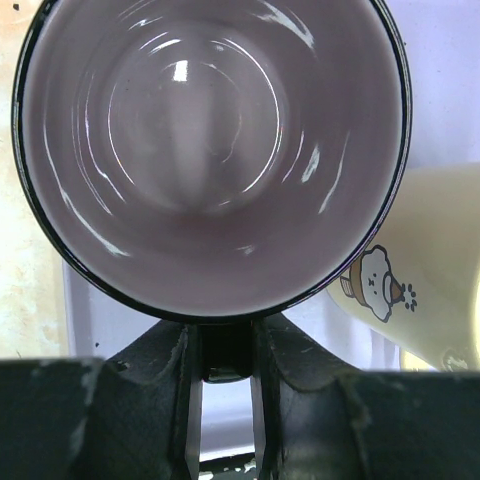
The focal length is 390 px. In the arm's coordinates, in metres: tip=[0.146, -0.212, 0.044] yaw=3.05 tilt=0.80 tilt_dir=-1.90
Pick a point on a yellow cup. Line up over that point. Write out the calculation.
Yellow cup: at (444, 282)
Spot straight below the gripper: (211, 274)
Offset right in the image ≈ 0.051 m
Offset up in the image ≈ 0.011 m (measured in the arm's xy plane; from this camera angle, the point appears below the landing spot)
Image right, in the arm's axes = (cos(yaw), sin(yaw)) = (cos(3.05), sin(3.05)) = (-0.996, 0.091)
Image up, in the arm's axes = (-sin(yaw), cos(yaw)) = (-0.091, -0.996)
Move = offset right * image right + offset up * image up = 0.051 * (-0.996, 0.091) + 0.011 * (-0.091, -0.996) = (-0.052, -0.006) m
Target = tip + move = (0.146, -0.212) + (-0.052, -0.006) = (0.094, -0.218) m
Length of the move = sqrt((-0.052)^2 + (-0.006)^2) = 0.052 m
Lined up before moving (within 0.02 m)? 0.052 >= 0.02, so no
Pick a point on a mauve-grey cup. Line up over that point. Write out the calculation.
Mauve-grey cup: at (211, 147)
Spot straight below the gripper: (211, 274)
Offset right in the image ≈ -0.009 m
Offset up in the image ≈ 0.051 m
Image right, in the arm's axes = (cos(yaw), sin(yaw)) = (cos(3.05), sin(3.05)) = (-0.996, 0.091)
Image up, in the arm's axes = (-sin(yaw), cos(yaw)) = (-0.091, -0.996)
Move = offset right * image right + offset up * image up = -0.009 * (-0.996, 0.091) + 0.051 * (-0.091, -0.996) = (0.004, -0.052) m
Target = tip + move = (0.146, -0.212) + (0.004, -0.052) = (0.150, -0.264) m
Length of the move = sqrt(0.004^2 + (-0.052)^2) = 0.052 m
Lined up before moving (within 0.02 m)? 0.052 >= 0.02, so no
